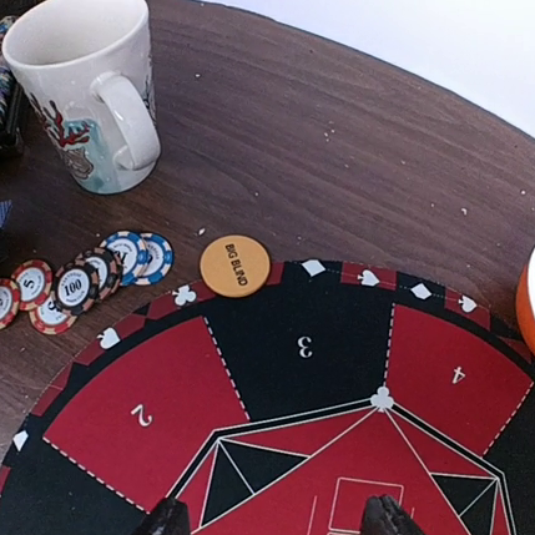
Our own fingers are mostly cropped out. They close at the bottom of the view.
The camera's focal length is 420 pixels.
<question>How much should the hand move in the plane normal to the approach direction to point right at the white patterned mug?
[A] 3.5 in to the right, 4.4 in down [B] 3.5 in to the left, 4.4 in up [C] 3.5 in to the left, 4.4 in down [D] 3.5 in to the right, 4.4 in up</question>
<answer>B</answer>
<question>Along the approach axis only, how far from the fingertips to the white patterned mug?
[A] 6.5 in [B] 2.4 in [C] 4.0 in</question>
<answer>A</answer>
